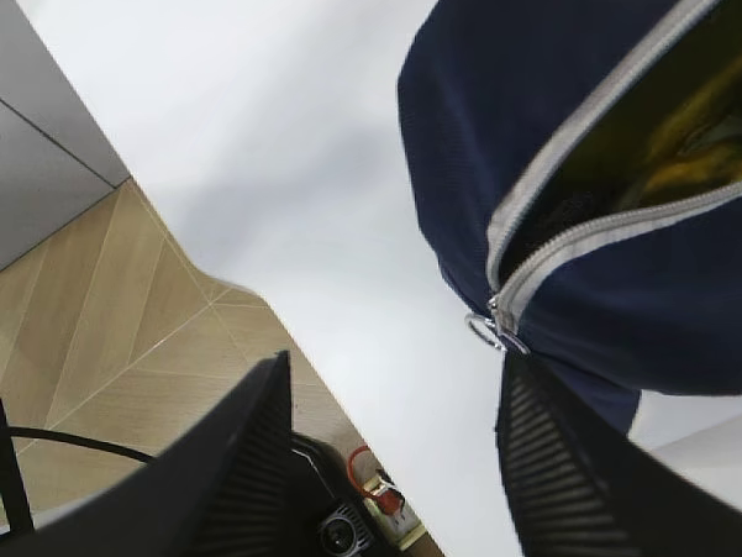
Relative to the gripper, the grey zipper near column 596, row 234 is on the right.
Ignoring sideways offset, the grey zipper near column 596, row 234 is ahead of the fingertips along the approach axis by 3.7 centimetres.
